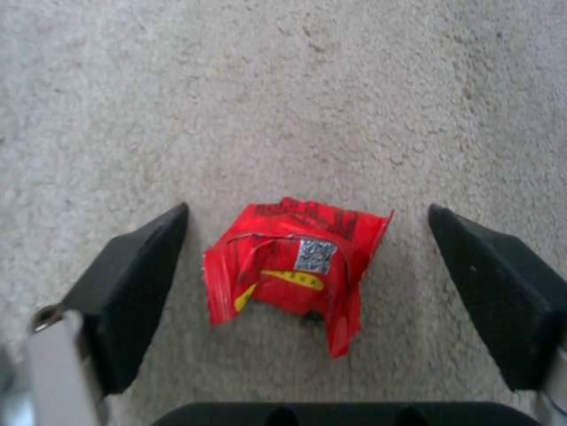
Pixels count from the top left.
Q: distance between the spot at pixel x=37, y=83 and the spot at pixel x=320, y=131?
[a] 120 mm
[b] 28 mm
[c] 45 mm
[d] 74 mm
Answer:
a
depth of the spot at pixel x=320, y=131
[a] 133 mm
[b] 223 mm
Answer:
a
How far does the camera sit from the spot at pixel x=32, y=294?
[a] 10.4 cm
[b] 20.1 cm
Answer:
a
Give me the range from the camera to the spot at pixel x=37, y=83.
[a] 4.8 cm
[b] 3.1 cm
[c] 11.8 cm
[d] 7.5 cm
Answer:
c
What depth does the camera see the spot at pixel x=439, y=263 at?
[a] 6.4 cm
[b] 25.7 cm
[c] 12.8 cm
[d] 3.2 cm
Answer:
c
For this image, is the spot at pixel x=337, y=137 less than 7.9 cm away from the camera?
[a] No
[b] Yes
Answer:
a
